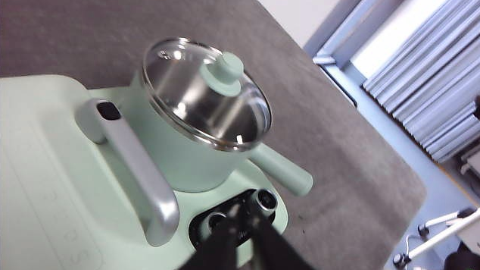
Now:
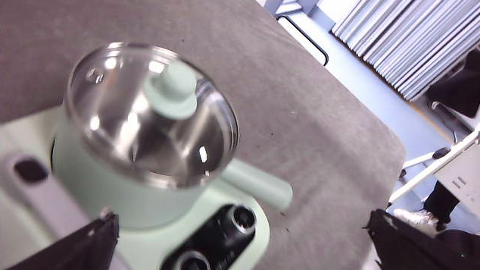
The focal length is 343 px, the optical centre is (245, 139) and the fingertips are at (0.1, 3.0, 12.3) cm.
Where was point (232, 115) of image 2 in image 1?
[267, 107]
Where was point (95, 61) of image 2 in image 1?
[166, 47]
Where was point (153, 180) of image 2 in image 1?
[200, 137]
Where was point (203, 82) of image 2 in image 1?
[246, 78]
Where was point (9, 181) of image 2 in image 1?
[91, 117]
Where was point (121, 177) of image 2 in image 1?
[176, 131]
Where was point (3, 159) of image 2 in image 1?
[88, 101]
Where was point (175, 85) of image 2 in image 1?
[227, 67]
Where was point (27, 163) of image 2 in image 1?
[107, 103]
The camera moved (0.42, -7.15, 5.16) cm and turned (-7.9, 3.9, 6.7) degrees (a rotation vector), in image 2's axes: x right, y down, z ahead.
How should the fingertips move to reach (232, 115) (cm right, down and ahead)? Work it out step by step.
Same point in image 1: (267, 107)
Lens distortion: small
Without the rotation = (267, 107) rotated by (7.9, -3.9, -6.7) degrees = (237, 58)
Parallax in y = 58 - 115 = -57 px
Pixels from centre = 58 - 139 = -81 px
Depth = (focal length * move down - pixels from centre * move ahead) / parallax = (343 * (-7.15) - (-81) * 5.16) / (-57) = (-2452.45 - (-417.96)) / (-57) = -2034.49 / (-57) = 35.7 cm
Right of the camera = (x - centre x) * depth / focal length = (232 - 245) * 35.7 / 343 = -1.4 cm
Down from the camera = (y - centre y) * depth / focal length = (115 - 139) * 35.7 / 343 = -2.5 cm
From the fingertips = (right, down, depth) - fingertips = (-1.4, -2.5, 35.7) - (0.1, 3.0, 12.3) = (-1.5, -5.5, 23.4) cm
Between the fingers? no
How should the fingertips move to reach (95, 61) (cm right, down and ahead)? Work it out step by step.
Same point in image 1: (166, 47)
Lens distortion: small
Without the rotation = (166, 47) rotated by (7.9, -3.9, -6.7) degrees = (123, 4)
Parallax in y = 4 - 61 = -57 px
Pixels from centre = 4 - 139 = -135 px
Depth = (focal length * move down - pixels from centre * move ahead) / parallax = (343 * (-7.15) - (-135) * 5.16) / (-57) = (-2452.45 - (-696.6)) / (-57) = -1755.85 / (-57) = 30.8 cm
Right of the camera: about -13.3 cm
Down from the camera: about -6.9 cm
From the fingertips = (right, down, depth) - fingertips = (-13.3, -6.9, 30.8) - (0.1, 3.0, 12.3) = (-13.4, -9.9, 18.5) cm
Between the fingers? no
